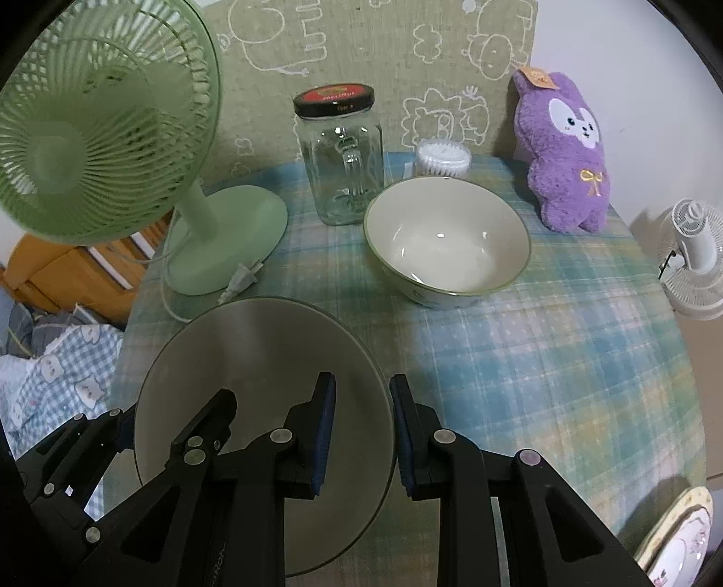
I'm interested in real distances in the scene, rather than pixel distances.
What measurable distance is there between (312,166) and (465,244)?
0.154 metres

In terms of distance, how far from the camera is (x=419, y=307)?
236 millimetres

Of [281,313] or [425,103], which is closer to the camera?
[281,313]

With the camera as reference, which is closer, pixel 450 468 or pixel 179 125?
pixel 450 468

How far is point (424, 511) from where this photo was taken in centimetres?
14.6

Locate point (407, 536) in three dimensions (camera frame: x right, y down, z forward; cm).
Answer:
(3.2, 16.2, 13.6)

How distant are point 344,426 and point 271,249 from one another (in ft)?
0.713

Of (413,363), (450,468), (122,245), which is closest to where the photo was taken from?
(450,468)

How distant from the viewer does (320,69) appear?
25.7 cm

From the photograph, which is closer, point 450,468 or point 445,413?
point 450,468

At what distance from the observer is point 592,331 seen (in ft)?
0.673

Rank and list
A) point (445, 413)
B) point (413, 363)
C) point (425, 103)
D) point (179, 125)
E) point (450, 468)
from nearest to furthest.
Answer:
point (450, 468), point (179, 125), point (445, 413), point (413, 363), point (425, 103)

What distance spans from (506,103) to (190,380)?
0.454 meters

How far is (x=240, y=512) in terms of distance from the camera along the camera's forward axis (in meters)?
0.045

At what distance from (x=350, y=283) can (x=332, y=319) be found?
138mm

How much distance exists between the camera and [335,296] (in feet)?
0.819

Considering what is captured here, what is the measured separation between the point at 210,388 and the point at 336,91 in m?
0.248

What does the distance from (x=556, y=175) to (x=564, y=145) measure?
0.041 m

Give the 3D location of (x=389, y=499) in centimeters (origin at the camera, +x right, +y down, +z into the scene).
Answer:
(1.9, 13.8, 15.3)

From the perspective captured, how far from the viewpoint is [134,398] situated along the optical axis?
201mm

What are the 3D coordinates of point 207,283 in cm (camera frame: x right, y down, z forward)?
(-15.9, -1.3, 26.2)

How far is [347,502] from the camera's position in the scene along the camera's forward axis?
9.2 cm

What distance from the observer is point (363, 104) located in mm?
196
